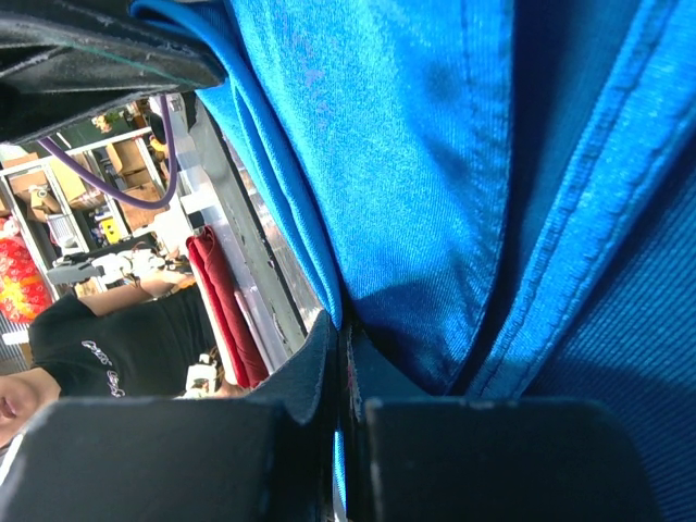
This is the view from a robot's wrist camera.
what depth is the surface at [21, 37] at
98 millimeters
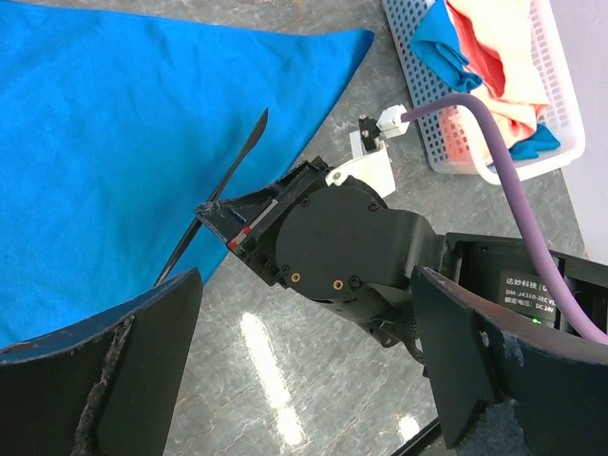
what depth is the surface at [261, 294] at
398 millimeters
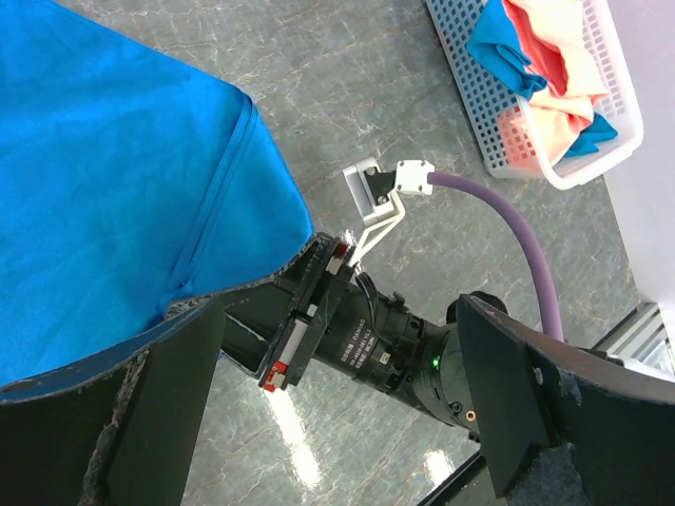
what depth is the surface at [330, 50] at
448 millimeters
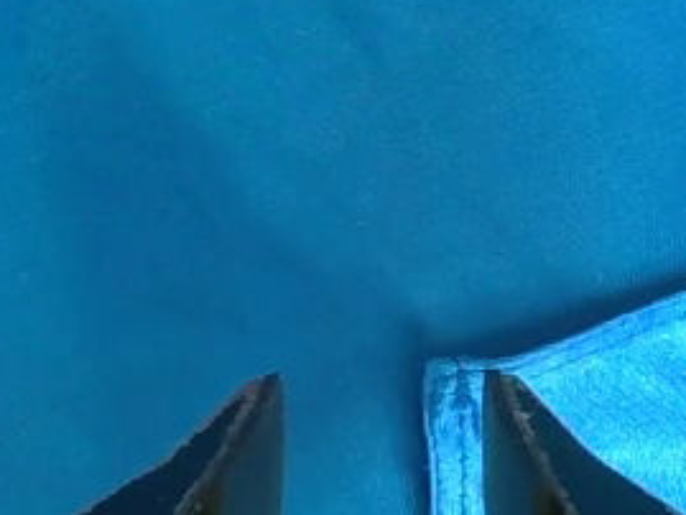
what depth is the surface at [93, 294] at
154 millimeters
